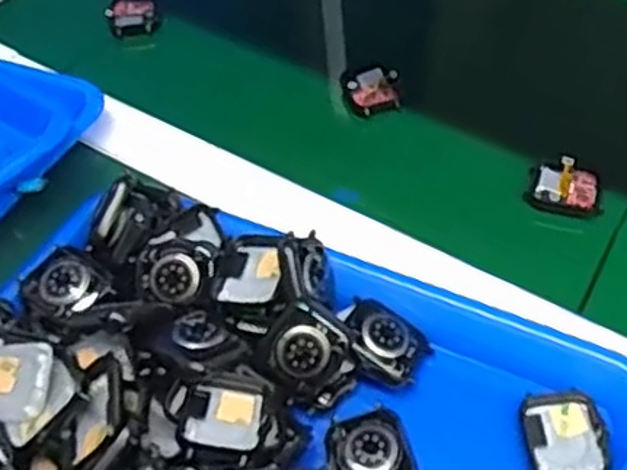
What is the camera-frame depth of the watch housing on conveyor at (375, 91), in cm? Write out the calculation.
Opposite edges: (342, 92), (400, 92)
Actual size across the view ≈ 4.2 cm
Size in pixels = 400 - 342 = 58 px
Focal length ≈ 830 px
Distance from the camera = focal length · actual size / size in pixels = 830 · 4.2 / 58 = 60.1 cm
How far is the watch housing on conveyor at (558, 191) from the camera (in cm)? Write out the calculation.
Opposite edges: (526, 191), (601, 191)
Actual size across the view ≈ 4.8 cm
Size in pixels = 601 - 526 = 75 px
Distance from the camera = focal length · actual size / size in pixels = 830 · 4.8 / 75 = 53.1 cm
